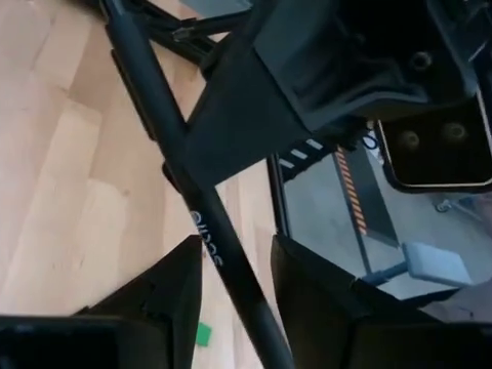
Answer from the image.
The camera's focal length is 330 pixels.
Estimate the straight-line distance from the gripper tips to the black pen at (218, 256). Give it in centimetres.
About 0.6 cm straight-line.
